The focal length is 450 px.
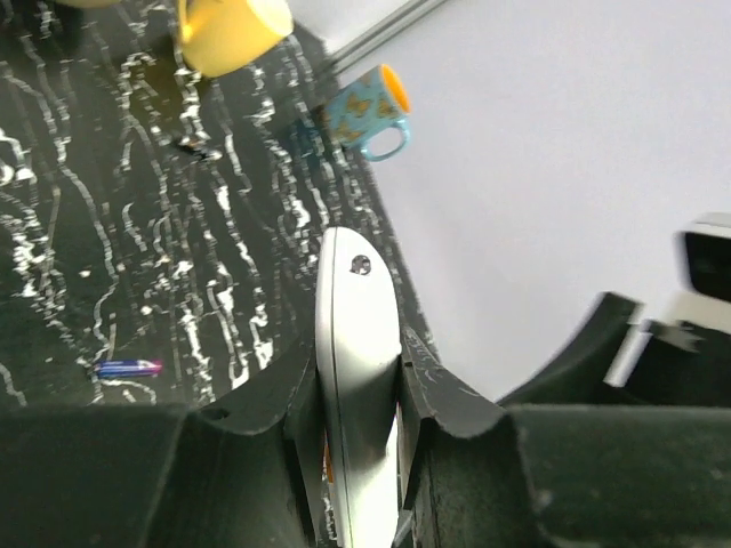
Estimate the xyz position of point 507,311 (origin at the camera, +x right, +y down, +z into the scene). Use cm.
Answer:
(24.4, 5.7, 77.2)

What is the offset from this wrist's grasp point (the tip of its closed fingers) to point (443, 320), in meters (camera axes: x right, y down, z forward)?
(0.143, 0.058, 0.674)

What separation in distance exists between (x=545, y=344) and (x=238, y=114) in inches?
23.32

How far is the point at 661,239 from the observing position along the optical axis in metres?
0.66

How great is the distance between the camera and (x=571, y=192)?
0.71 m

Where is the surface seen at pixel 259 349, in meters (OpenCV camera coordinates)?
(-0.100, 0.067, 0.417)

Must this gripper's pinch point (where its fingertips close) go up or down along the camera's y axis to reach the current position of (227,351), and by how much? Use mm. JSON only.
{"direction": "down", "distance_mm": 44}

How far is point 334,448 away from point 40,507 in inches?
3.26

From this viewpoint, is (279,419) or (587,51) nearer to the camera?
(279,419)

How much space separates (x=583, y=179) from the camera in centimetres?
70.1

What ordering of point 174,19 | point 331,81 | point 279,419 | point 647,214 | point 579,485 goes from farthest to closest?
point 331,81
point 647,214
point 174,19
point 279,419
point 579,485

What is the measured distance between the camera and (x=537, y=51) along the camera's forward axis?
715 millimetres

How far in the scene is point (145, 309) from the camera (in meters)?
0.33

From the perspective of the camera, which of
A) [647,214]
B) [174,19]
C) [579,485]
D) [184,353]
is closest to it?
[579,485]

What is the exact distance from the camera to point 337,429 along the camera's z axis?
0.10 m

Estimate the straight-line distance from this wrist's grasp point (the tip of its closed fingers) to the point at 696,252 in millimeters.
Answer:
199

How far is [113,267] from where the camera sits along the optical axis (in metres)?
0.32

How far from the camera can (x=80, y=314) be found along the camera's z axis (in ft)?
0.95

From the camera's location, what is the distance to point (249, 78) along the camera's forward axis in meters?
0.56

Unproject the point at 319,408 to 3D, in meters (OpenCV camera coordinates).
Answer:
(-0.012, 0.032, 0.109)

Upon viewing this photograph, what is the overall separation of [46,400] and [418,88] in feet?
2.45

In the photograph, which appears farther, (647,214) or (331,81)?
(331,81)

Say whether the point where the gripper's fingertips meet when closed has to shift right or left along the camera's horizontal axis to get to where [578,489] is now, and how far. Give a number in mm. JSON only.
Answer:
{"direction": "right", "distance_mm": 17}

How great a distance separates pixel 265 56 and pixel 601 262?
0.59m

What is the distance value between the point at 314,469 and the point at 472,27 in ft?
2.71

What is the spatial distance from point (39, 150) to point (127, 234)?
0.08m

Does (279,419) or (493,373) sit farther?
(493,373)
